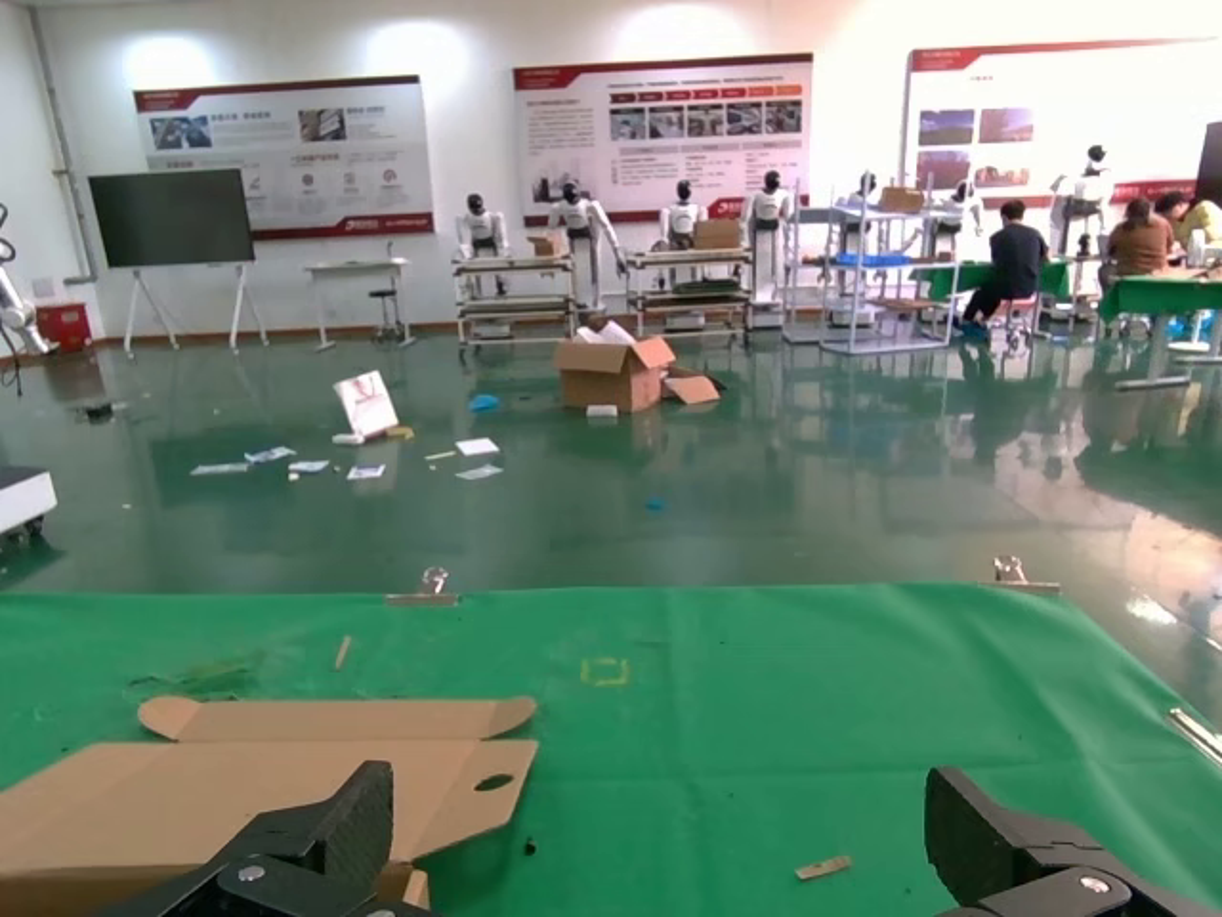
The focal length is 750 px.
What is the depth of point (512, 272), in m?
6.954
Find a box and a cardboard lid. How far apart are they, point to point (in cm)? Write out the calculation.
Box: pixel (600, 373), depth ≈ 433.7 cm
Cardboard lid: pixel (176, 717), depth ≈ 57.5 cm
Gap across the image ≈ 75.9 cm
Depth gap = 433.7 − 57.5 = 376.2 cm
Straight-line distance = √(gap across the image² + depth gap²) = √(75.9² + 376.2²) = 383.8 cm
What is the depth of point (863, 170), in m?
6.893
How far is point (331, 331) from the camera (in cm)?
738.4
